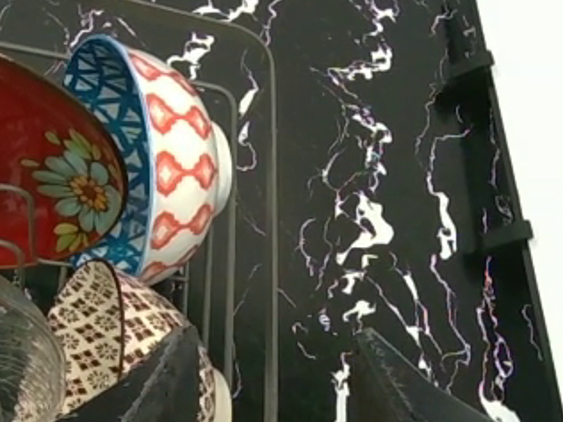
- depth of the surface at 430,120 (centimeters): 51.4
- the surface at 239,32 observed depth (centimeters): 50.0
- more distant of the surface at 93,415 / the surface at 562,145: surface at 562,145
- direct distance the surface at 248,93–the surface at 93,415 (centimeters): 39.6
- estimated depth of the surface at 248,93 (centimeters): 47.5
